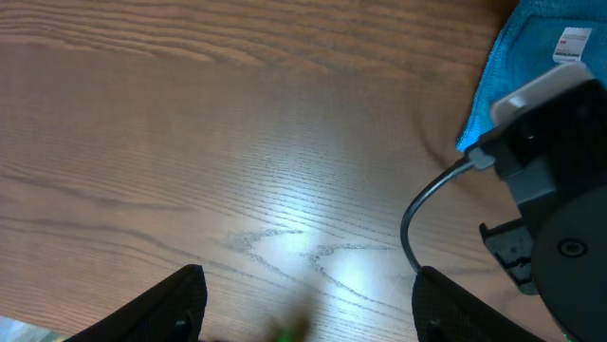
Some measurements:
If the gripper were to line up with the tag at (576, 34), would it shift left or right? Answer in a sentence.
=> Aligning the TCP with the tag at (576, 34) requires a shift to the right.
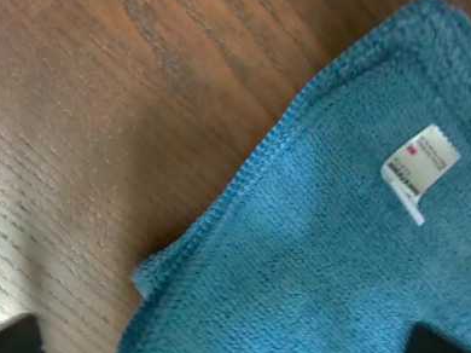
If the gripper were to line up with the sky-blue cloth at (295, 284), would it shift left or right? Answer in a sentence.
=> Aligning the TCP with the sky-blue cloth at (295, 284) requires a shift to the right.
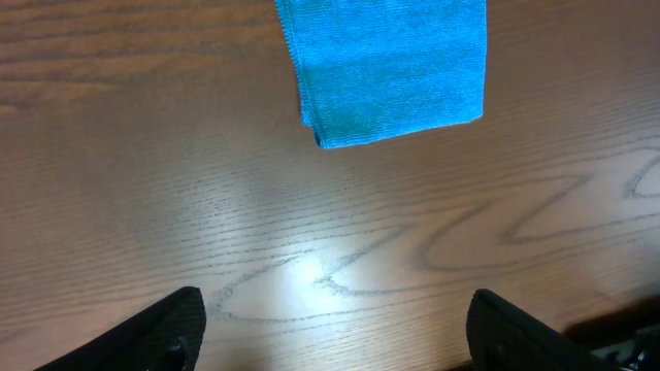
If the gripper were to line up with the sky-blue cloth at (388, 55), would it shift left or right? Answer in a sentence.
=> Aligning the TCP with the sky-blue cloth at (388, 55) requires a shift to the right.
